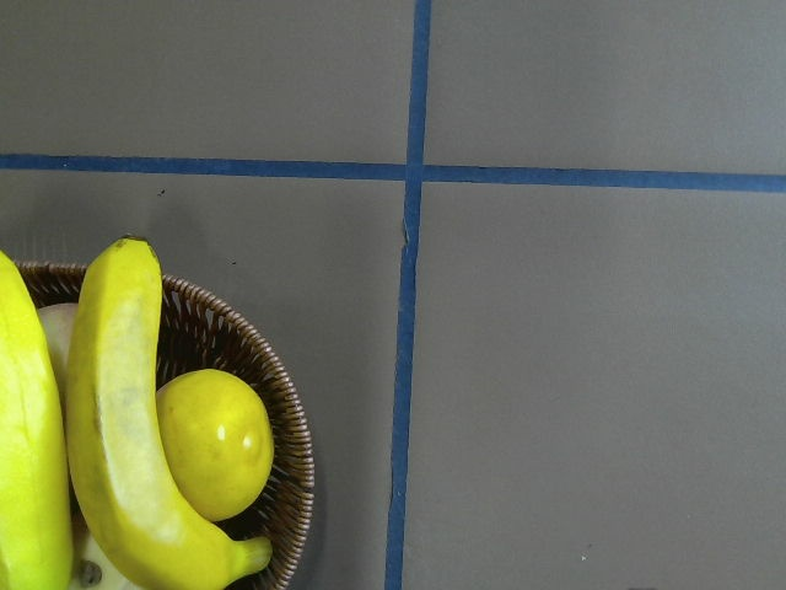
Can the hand, opened 100 millimetres, get around the round yellow fruit? (Y/N) Y
How long is the round yellow fruit please? A rough figure will do. Write numbers in words. seventy-six millimetres
